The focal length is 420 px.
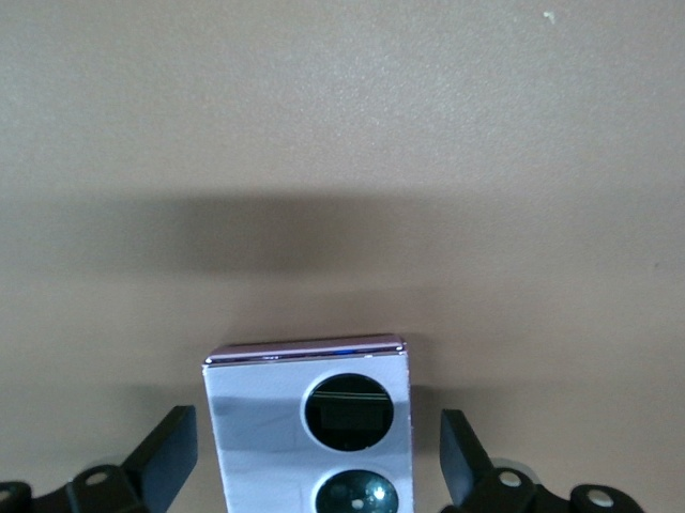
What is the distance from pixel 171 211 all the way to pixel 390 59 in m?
0.091

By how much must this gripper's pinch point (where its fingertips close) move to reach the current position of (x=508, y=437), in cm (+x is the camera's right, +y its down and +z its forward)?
(7.7, 1.0, 0.5)

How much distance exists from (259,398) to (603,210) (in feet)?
0.456

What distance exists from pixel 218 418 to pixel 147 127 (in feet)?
0.342

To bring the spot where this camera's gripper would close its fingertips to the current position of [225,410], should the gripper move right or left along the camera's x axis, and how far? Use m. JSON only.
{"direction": "left", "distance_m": 0.033}

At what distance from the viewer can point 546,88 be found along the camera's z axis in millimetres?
137

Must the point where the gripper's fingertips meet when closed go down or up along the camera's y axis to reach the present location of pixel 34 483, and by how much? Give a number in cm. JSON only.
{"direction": "down", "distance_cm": 3.2}

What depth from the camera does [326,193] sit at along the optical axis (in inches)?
5.72

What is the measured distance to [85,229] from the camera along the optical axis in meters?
0.148

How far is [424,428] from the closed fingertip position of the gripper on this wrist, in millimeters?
43

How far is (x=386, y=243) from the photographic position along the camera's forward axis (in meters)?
0.149

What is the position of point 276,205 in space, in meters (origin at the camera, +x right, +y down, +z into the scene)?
(-0.024, -0.020, 0.146)

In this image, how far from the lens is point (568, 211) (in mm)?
147

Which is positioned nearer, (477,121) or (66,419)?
(477,121)

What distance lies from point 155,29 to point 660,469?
0.835ft

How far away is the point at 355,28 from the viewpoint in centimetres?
13.2

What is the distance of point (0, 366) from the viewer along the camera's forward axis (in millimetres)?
161

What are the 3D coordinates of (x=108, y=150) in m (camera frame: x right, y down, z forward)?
(-0.081, -0.038, 0.141)

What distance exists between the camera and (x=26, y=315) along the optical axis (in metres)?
0.156

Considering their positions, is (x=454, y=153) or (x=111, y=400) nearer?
(x=454, y=153)

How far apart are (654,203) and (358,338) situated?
11.7cm

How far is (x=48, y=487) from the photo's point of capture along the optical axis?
17.4cm

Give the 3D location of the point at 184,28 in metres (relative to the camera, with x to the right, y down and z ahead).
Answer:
(-0.052, -0.075, 0.132)

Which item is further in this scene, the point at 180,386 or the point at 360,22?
the point at 180,386

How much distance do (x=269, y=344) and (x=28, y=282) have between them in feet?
0.303
